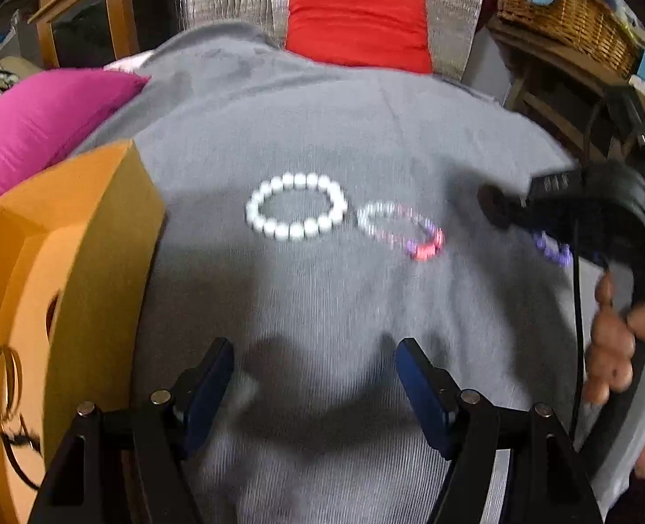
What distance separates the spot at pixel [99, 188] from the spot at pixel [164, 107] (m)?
approximately 0.258 m
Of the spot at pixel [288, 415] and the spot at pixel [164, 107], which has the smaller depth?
the spot at pixel [288, 415]
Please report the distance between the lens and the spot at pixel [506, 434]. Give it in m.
approximately 0.055 m
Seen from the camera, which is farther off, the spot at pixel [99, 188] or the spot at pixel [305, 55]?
the spot at pixel [305, 55]
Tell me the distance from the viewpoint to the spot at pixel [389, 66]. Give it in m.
approximately 0.553 m
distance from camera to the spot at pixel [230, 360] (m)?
approximately 0.103 m
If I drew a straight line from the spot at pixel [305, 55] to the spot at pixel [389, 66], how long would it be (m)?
approximately 0.210 m
